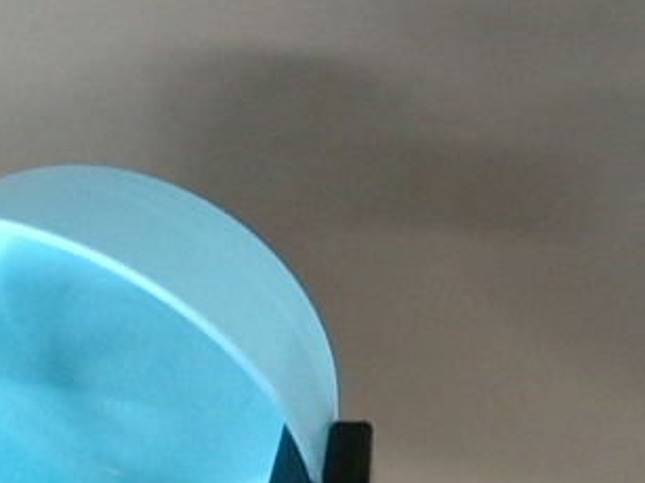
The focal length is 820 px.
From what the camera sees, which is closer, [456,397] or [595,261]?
[595,261]

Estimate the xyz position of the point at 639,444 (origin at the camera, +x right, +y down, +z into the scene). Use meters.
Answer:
(0.118, 0.075, 0.301)

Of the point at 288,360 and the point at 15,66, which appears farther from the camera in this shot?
the point at 15,66

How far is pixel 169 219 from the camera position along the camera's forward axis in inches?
5.98

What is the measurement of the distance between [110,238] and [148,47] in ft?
0.626

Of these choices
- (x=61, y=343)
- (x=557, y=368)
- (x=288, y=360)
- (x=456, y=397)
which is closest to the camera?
(x=288, y=360)

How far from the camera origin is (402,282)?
1.020ft

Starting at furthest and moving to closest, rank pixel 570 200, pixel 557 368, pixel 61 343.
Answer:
1. pixel 557 368
2. pixel 570 200
3. pixel 61 343

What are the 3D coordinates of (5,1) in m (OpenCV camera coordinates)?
(-0.127, -0.097, 0.327)

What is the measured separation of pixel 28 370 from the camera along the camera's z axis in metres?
0.205

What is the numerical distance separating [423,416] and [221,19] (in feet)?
0.574

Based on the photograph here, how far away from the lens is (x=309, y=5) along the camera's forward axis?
0.278 metres

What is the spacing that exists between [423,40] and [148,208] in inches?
5.79

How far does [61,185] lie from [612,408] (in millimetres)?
224

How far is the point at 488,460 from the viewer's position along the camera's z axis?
1.088ft

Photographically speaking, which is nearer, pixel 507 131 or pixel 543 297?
pixel 507 131

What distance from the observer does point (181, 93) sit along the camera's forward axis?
31.4 cm

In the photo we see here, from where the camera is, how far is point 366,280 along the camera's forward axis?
1.041ft

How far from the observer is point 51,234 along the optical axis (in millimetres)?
132

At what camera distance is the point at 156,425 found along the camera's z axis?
205 mm

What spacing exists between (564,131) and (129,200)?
16.2 centimetres

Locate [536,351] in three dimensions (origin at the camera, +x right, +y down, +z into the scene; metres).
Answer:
(0.079, 0.041, 0.301)

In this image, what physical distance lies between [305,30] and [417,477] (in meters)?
0.191
